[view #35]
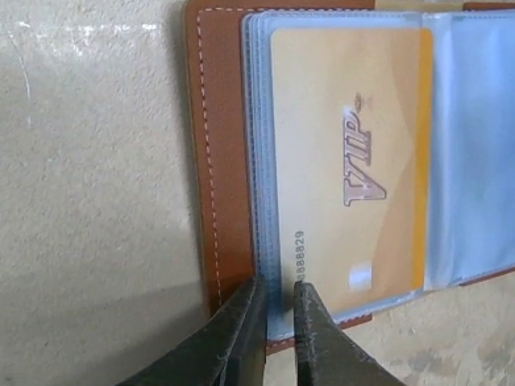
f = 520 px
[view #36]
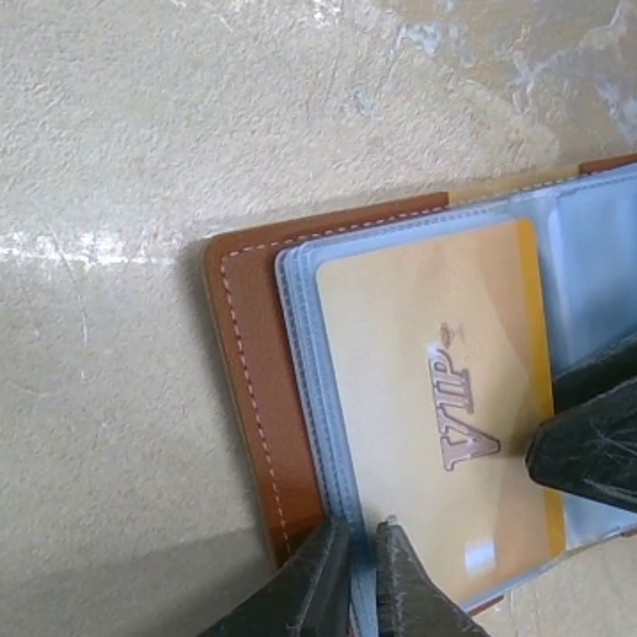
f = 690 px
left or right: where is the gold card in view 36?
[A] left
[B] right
B
